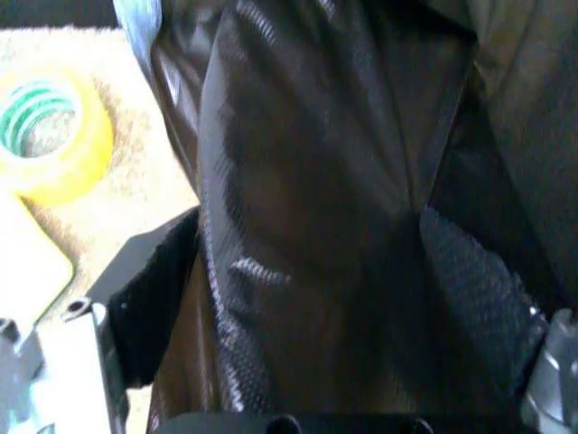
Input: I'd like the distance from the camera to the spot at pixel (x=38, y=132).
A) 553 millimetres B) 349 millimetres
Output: B) 349 millimetres
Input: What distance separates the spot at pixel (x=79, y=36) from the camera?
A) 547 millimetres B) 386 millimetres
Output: B) 386 millimetres
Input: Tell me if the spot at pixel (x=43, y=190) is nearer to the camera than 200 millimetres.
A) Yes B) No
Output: B) No
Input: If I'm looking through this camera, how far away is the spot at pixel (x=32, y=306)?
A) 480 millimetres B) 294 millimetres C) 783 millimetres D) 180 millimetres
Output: B) 294 millimetres
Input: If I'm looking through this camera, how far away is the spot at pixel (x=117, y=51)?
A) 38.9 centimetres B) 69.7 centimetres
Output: A) 38.9 centimetres
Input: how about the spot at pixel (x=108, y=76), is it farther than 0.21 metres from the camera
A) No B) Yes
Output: B) Yes
